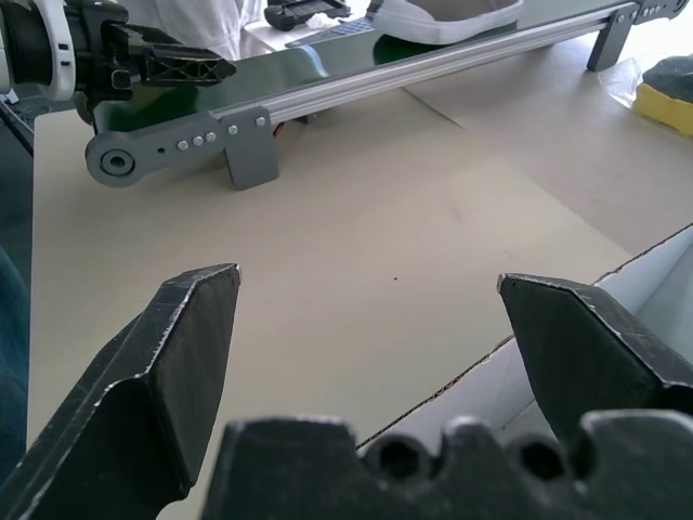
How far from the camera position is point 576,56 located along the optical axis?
520 millimetres

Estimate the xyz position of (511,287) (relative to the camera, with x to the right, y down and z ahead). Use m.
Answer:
(0.039, 0.007, 0.100)

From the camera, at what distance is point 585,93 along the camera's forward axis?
45.1 centimetres

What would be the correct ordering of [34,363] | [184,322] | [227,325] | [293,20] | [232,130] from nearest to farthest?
[184,322] < [227,325] < [34,363] < [232,130] < [293,20]

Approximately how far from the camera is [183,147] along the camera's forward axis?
0.321 m

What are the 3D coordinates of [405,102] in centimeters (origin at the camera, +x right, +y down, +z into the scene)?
(6.9, -17.0, 46.9)

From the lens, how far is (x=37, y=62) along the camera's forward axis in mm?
255

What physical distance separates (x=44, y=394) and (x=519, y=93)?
495mm

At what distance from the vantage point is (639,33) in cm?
53.4

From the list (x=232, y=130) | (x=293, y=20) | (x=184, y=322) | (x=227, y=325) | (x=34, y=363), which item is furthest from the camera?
(x=293, y=20)

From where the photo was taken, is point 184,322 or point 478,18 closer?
point 184,322

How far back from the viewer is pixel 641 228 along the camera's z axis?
0.303 m

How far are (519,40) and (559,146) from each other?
14.3cm

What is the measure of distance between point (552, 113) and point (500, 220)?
184 millimetres

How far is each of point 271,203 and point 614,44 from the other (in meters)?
0.441

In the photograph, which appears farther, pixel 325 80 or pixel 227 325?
pixel 325 80

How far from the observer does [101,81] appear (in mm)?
284

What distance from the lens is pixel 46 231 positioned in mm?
336

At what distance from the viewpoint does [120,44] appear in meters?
0.273

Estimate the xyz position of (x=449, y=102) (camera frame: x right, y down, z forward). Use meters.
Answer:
(0.116, -0.168, 0.460)

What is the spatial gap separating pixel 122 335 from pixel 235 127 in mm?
299

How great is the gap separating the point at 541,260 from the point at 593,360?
0.239 metres

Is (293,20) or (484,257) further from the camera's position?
(293,20)
